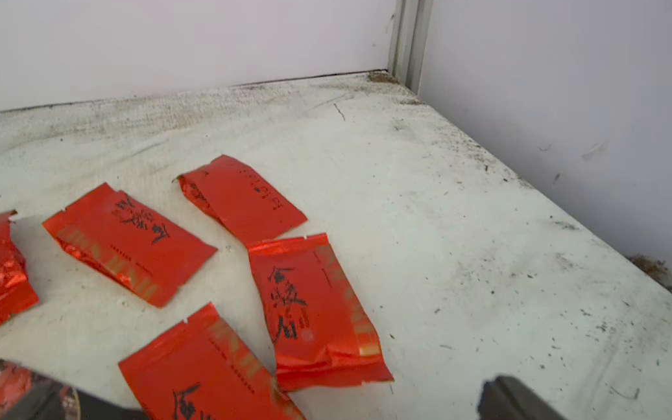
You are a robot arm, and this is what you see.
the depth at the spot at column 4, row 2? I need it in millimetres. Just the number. 349
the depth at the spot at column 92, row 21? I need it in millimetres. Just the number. 391
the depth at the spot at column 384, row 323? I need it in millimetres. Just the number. 266
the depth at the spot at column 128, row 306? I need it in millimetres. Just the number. 248
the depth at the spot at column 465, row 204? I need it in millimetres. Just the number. 364
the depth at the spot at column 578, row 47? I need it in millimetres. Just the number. 361
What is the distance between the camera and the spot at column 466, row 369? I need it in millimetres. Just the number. 251
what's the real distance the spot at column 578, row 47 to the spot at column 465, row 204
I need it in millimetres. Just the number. 143
